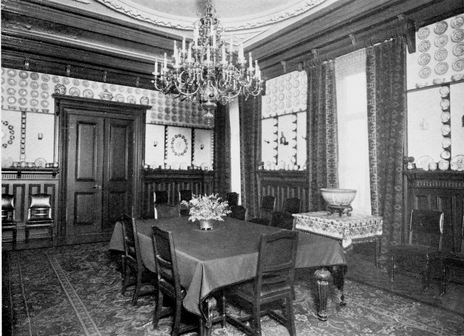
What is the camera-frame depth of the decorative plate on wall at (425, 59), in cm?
501.2
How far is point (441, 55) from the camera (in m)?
4.832
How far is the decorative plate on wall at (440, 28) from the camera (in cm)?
485.2
